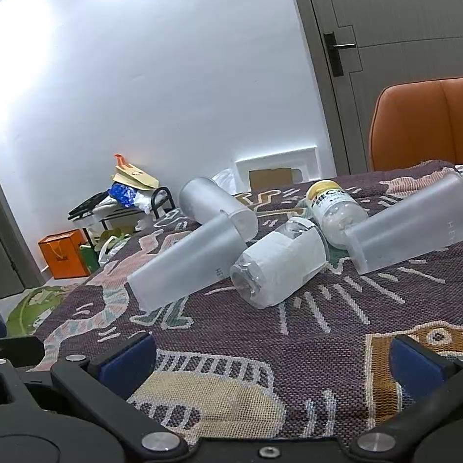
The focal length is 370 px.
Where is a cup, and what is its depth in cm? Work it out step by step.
Location: (200, 259)
Opposite edges: (173, 245), (202, 288)
Apparent size = sqrt((202 - 173)^2 + (288 - 245)^2) = 52 px
Actual size: about 6.7 cm
Depth = focal length * actual size / apparent size = 370 * 6.7 / 52 = 47.7 cm
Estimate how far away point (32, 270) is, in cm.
254.5
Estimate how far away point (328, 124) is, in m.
1.846
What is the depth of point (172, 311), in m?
0.455
